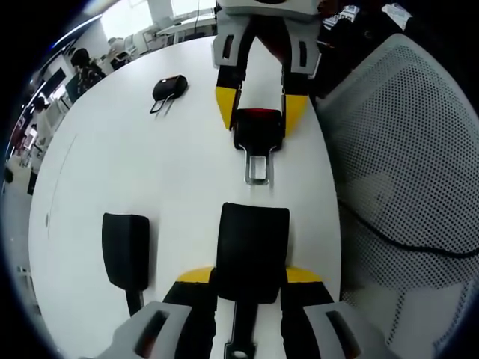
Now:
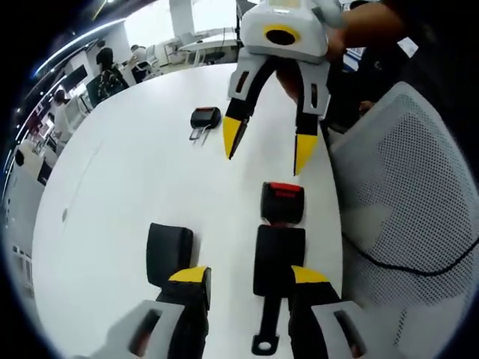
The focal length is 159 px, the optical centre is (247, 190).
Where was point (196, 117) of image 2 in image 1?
[159, 88]
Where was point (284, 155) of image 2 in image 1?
hidden
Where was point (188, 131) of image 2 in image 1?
[151, 105]
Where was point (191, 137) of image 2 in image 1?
[152, 111]
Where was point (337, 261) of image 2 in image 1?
[335, 247]
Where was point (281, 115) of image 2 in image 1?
[256, 76]
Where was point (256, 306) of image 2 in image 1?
[230, 308]
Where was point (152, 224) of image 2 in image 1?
[105, 215]
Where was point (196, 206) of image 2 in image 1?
[154, 186]
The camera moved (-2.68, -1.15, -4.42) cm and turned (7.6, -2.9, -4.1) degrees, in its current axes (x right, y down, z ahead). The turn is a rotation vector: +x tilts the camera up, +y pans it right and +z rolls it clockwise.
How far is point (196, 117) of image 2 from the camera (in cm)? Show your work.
Match in image 1: (159, 88)
Lens distortion: too large to triangulate
Estimated depth ≈ 25.5 cm
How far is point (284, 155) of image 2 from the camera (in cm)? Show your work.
Match in image 1: hidden, so can't triangulate
Estimated depth ≈ 23.6 cm
